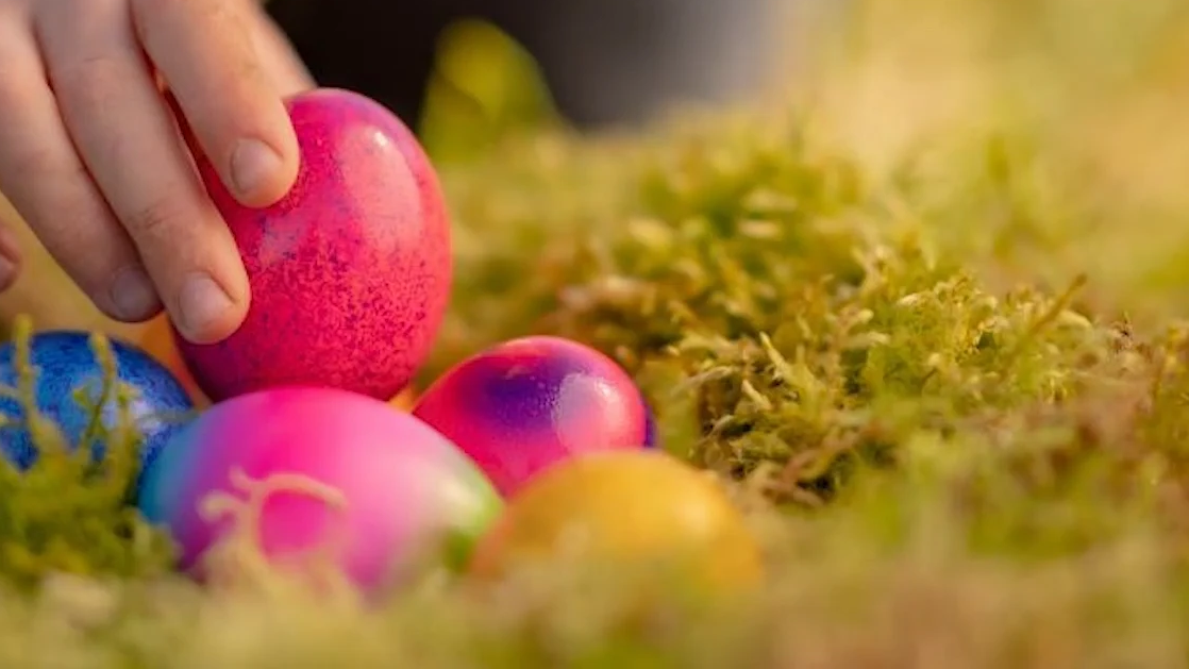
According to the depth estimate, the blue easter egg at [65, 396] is 501 millimeters from the camera.
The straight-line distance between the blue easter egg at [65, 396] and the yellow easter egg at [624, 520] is 117 millimeters.
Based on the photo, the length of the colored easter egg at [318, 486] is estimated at 58 millimeters.
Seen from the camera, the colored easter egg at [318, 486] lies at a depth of 454 millimeters.
